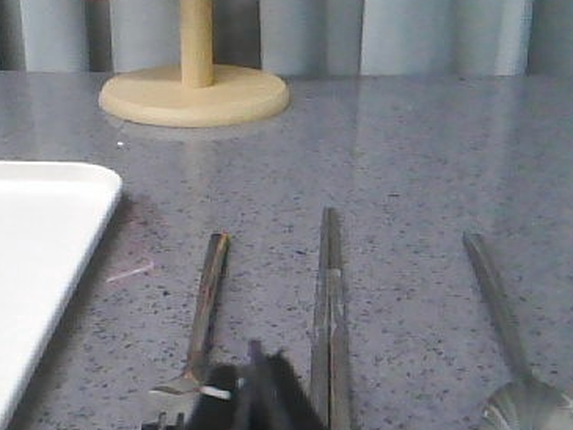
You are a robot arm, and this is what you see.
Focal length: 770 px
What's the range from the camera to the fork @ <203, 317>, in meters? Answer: 0.309 m
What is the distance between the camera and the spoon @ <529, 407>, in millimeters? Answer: 264 mm
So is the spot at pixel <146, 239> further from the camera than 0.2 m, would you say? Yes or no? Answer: yes
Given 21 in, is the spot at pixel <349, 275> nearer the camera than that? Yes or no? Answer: yes
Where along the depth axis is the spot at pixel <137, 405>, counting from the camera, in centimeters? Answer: 26.0 cm
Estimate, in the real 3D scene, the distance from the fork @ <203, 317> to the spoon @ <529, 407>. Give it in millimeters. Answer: 124 mm
